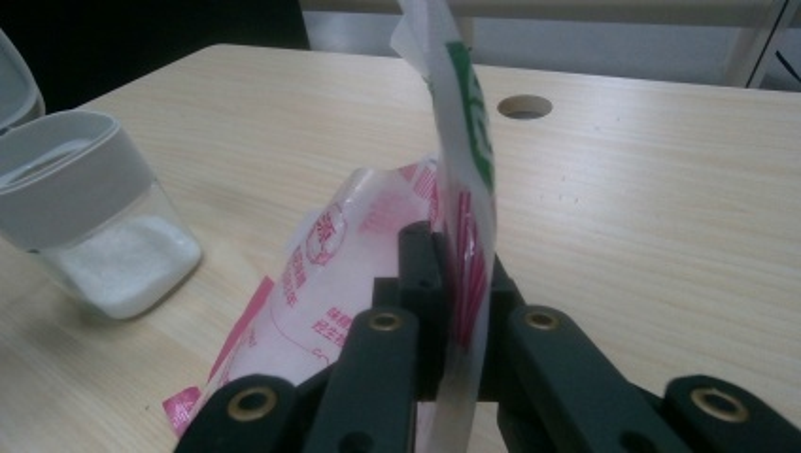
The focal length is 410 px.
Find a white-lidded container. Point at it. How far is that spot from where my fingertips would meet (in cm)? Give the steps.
Where the fingertips would meet: pixel (432, 250), depth ≈ 11.2 cm
White-lidded container: pixel (87, 214), depth ≈ 20.8 cm
Forward = object depth - fingertip depth = 20.8 - 11.2 = 9.6 cm
Right of the fingertips ≈ -16.8 cm
Down from the fingertips ≈ -1.3 cm
Distance = sqrt(forward^2 + right^2 + down^2) = sqrt(9.6^2 + (-16.8)^2 + (-1.3)^2) = 19.4 cm
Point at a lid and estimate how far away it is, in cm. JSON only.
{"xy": [21, 99], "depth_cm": 24.4}
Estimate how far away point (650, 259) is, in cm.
23.7
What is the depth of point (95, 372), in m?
0.232
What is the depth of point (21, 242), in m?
0.208
